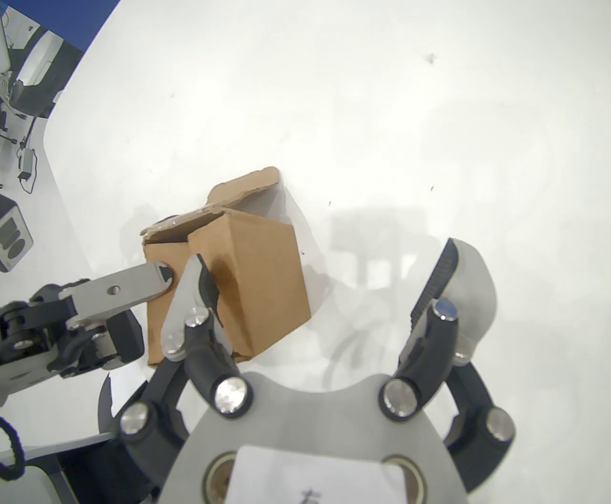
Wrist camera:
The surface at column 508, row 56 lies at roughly 6.2 in from the camera.
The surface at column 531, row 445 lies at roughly 5.2 in from the camera.
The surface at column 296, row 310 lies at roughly 6.6 in from the camera.
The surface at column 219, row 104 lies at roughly 9.5 in from the camera.
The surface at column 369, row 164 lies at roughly 7.2 in from the camera.
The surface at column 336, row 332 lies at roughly 7.1 in from the camera.
